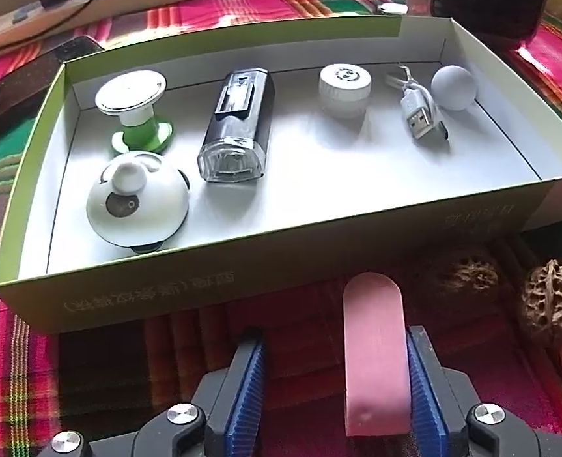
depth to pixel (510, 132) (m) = 0.191
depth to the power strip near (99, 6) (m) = 0.314
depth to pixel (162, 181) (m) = 0.154
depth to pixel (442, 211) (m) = 0.124
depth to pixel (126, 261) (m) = 0.107
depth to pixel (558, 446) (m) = 0.061
